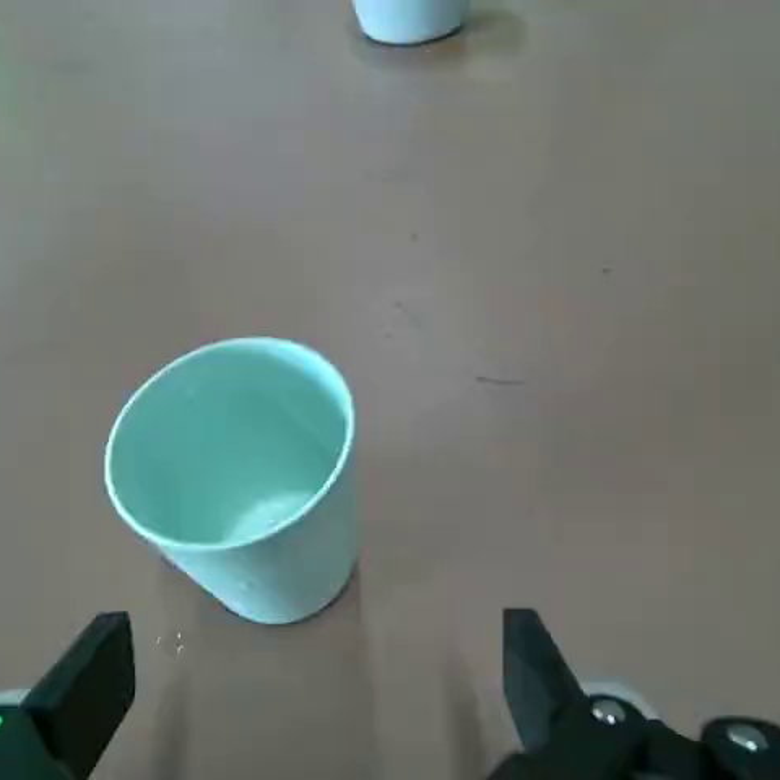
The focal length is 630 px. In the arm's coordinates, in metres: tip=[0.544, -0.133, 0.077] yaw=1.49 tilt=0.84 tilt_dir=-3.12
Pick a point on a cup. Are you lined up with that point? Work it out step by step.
Cup: pixel (228, 470)
Where the gripper would land if lowered vertically: (359, 698)
Error right in the image ≈ -0.049 m
Error up in the image ≈ 0.079 m
Image right, in the arm's axes = (cos(yaw), sin(yaw)) = (cos(1.49), sin(1.49)) = (0.081, 0.997)
Image up, in the arm's axes = (-sin(yaw), cos(yaw)) = (-0.997, 0.081)
Move = error right × image right + error up × image up = -0.049 × (0.081, 0.997) + 0.079 × (-0.997, 0.081) = (-0.083, -0.042) m
New position = tip + move = (0.544, -0.133) + (-0.083, -0.042) = (0.461, -0.175) m
Distance to move = √((-0.083)² + (-0.042)²) = 0.093 m
Lined up (within 0.02 m)? 0.093 ≥ 0.02, so no
